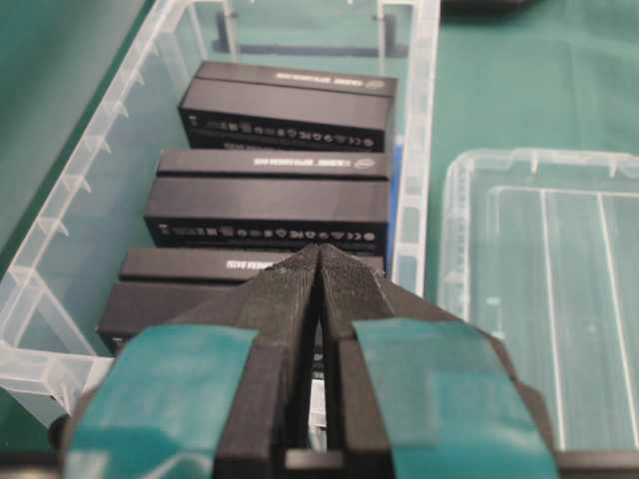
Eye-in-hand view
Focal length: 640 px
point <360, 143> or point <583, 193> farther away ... point <583, 193>
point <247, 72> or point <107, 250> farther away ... point <247, 72>
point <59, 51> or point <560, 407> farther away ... point <59, 51>
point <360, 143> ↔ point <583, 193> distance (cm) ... 20.9
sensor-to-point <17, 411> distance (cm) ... 42.0
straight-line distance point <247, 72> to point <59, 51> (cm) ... 24.1
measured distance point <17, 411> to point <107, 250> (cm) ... 14.1
